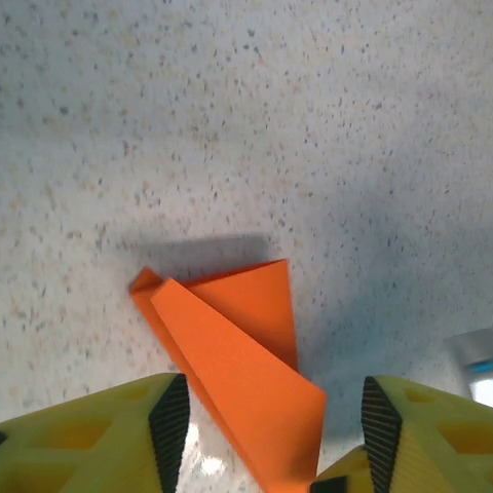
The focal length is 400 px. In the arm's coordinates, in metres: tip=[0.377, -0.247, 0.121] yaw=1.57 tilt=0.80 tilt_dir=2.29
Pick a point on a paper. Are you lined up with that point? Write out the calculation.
Paper: pixel (240, 344)
Going straight down, the gripper lands at: (128, 324)
Gap right in the picture ≈ 0.042 m
Gap up in the picture ≈ -0.009 m
Picture right, in the arm's axes = (cos(yaw), sin(yaw)) = (cos(1.57), sin(1.57)) = (0.001, 1.000)
Picture up, in the arm's axes = (-sin(yaw), cos(yaw)) = (-1.000, 0.001)
Move = gap right * picture right + gap up * picture up = 0.042 * (0.001, 1.000) + (-0.009) * (-1.000, 0.001) = (0.009, 0.042) m
Goal = tip + move = (0.377, -0.247) + (0.009, 0.042) = (0.386, -0.205) m
Length of the move = sqrt(0.009^2 + 0.042^2) = 0.043 m
Lined up (within 0.02 m)? 0.043 >= 0.02, so no
